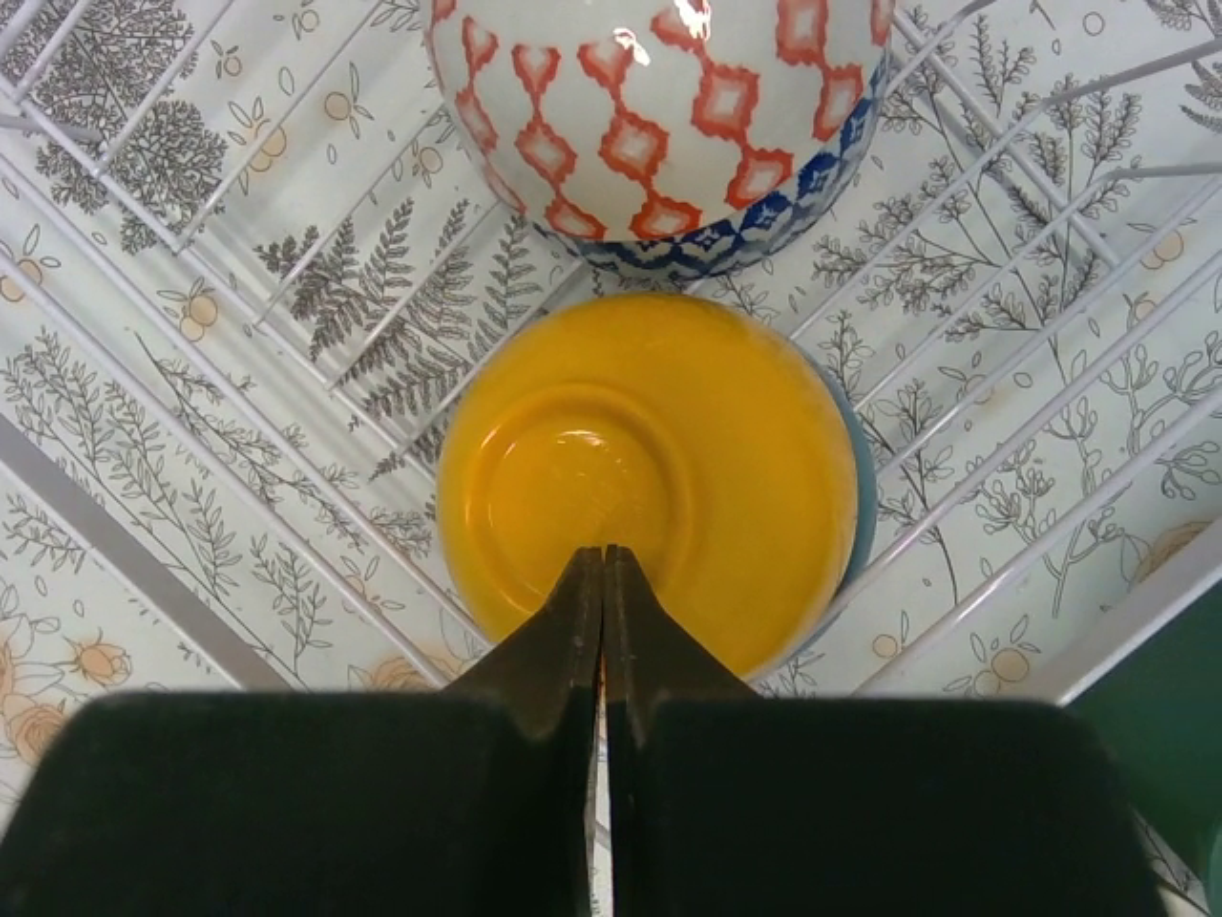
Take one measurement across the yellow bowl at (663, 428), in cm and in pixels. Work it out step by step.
True size ≈ 9.6 cm
Edges: (445, 446), (855, 507)
Size in pixels = √((855 - 445)² + (507 - 446)²) = 415 px
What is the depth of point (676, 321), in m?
0.166
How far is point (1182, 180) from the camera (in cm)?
22.5
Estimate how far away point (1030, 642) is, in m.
0.249
